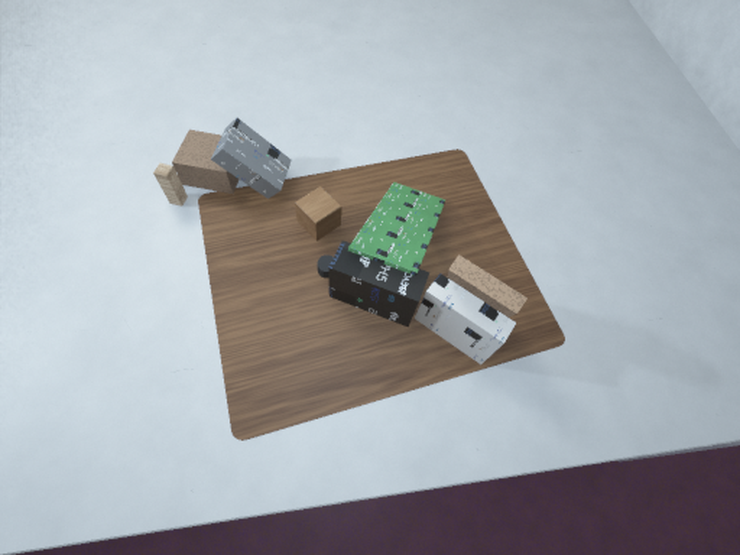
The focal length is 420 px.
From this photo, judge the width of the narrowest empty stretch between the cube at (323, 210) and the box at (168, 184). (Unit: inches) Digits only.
7.6
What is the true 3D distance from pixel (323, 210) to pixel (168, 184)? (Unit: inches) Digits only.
9.7
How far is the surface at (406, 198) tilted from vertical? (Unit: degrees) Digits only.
66
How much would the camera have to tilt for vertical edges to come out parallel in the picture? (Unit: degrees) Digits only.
61
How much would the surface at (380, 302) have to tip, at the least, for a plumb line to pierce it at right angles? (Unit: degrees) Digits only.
90
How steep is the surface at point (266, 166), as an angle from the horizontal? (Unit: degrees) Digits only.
42
